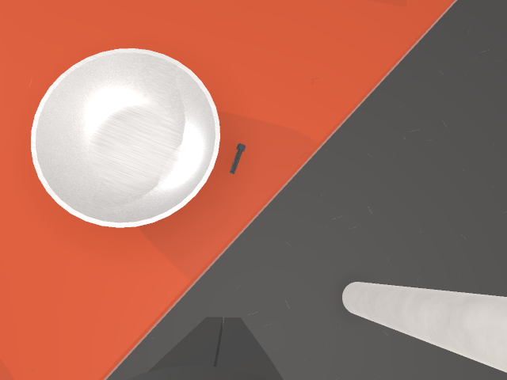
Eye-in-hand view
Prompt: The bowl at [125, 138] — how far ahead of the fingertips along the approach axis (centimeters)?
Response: I'd say 14.9 centimeters.

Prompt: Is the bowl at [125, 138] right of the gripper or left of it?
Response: left

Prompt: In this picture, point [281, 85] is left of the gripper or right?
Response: That's right.

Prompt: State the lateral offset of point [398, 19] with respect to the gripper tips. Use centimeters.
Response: Looks like 12.5 centimeters to the right.

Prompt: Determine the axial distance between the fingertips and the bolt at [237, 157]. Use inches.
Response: 5.7 inches forward.

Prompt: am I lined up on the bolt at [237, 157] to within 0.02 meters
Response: Nope.

